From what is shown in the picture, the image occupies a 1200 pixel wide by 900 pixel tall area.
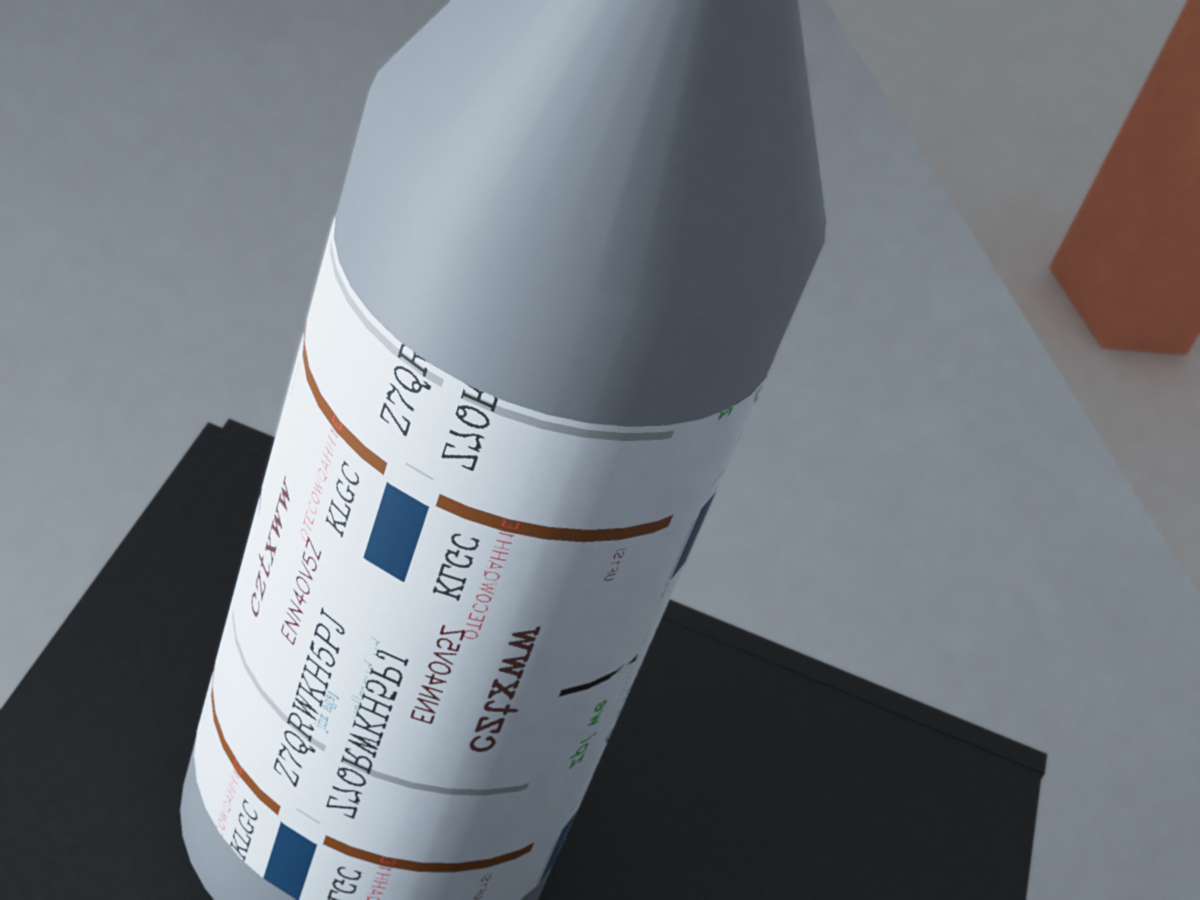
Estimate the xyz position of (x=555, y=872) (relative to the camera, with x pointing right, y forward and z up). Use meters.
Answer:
(-0.008, 0.411, -0.079)

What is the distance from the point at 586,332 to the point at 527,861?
119 millimetres

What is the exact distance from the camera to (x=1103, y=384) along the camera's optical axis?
246.8 cm

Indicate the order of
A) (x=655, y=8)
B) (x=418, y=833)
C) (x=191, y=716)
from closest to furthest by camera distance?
1. (x=655, y=8)
2. (x=418, y=833)
3. (x=191, y=716)

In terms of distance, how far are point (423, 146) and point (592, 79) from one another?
0.026 m

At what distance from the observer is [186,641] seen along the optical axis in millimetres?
429

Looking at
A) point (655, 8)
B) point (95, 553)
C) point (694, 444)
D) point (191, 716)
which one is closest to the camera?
point (655, 8)

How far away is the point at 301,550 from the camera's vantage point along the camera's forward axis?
0.335 meters

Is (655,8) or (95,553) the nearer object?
(655,8)

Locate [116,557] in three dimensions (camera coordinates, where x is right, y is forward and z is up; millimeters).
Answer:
(-97, 441, -22)

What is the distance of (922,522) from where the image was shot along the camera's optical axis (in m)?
1.083

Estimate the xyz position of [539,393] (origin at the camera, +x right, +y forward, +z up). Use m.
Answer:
(-0.008, 0.300, 0.008)

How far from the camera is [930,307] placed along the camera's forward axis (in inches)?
48.89

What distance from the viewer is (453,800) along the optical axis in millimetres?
352

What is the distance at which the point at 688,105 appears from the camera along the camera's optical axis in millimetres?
285

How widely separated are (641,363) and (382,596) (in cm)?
5.9

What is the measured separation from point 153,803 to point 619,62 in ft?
0.593

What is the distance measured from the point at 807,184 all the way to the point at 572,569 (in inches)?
2.59

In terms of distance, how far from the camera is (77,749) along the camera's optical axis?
400mm

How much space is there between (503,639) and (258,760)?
57 millimetres

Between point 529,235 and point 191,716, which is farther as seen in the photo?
point 191,716

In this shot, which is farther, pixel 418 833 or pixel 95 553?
pixel 95 553

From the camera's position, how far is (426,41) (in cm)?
30.3
